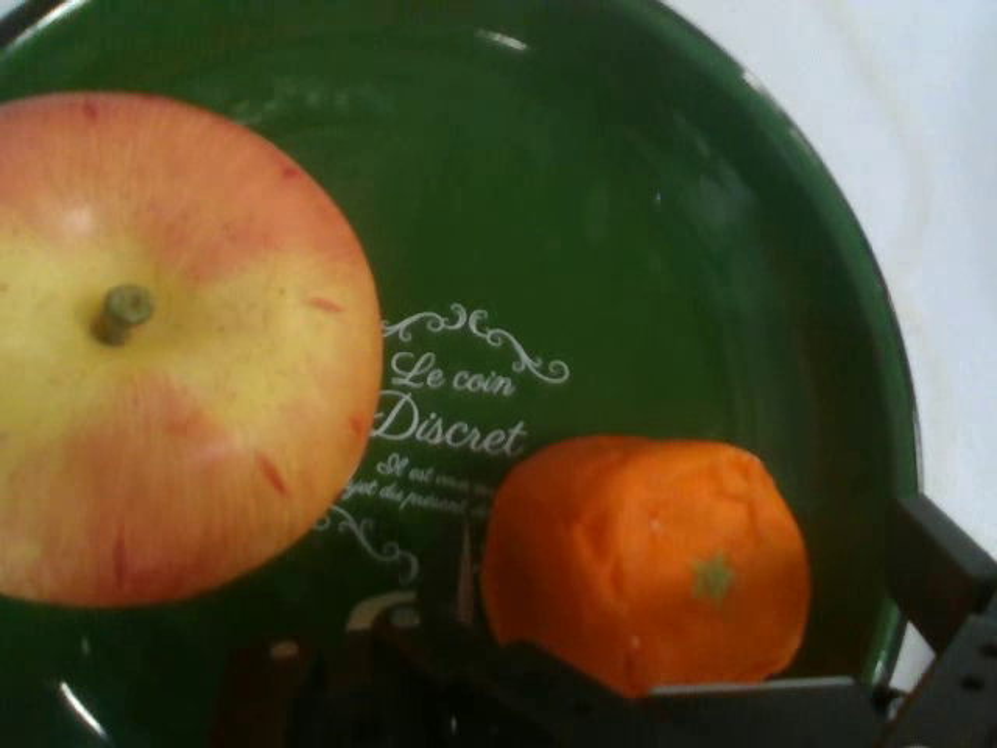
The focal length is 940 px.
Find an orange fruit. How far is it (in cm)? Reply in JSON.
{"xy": [645, 560], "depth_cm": 17.3}
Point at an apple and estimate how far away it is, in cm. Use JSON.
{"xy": [192, 315], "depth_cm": 13.7}
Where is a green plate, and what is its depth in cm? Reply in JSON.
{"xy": [603, 232], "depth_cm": 23.4}
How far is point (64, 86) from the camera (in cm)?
19.1
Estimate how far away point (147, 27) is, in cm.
19.7
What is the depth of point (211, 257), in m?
0.14
